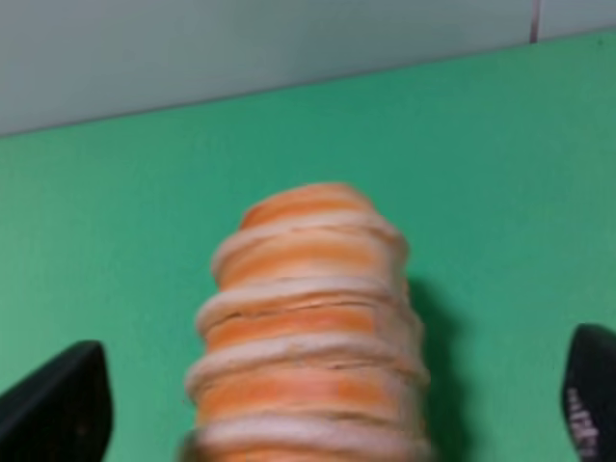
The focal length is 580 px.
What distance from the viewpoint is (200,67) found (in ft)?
1.265

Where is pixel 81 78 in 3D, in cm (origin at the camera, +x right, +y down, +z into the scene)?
(-15.0, -10.1, 39.0)

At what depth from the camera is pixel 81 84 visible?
0.393 meters

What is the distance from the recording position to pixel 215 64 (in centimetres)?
38.4

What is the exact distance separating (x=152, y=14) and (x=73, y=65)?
66 millimetres

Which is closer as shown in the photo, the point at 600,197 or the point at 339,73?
the point at 600,197

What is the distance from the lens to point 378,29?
369 mm

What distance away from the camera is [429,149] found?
316 millimetres

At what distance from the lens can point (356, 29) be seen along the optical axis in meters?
0.369

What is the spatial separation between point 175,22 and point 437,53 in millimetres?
166

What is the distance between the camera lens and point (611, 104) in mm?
313

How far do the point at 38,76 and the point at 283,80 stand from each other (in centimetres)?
16.2

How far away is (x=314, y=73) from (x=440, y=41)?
0.082 m

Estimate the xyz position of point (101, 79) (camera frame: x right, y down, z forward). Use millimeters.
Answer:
(-137, -100, 390)

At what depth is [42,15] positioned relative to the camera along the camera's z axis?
362 mm

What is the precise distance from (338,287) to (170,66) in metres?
0.280

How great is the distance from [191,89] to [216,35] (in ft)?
0.139

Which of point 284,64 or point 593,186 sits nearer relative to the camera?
point 593,186

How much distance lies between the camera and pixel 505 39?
0.372 meters

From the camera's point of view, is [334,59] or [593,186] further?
[334,59]

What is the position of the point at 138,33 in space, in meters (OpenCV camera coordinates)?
(-0.107, -0.124, 0.370)
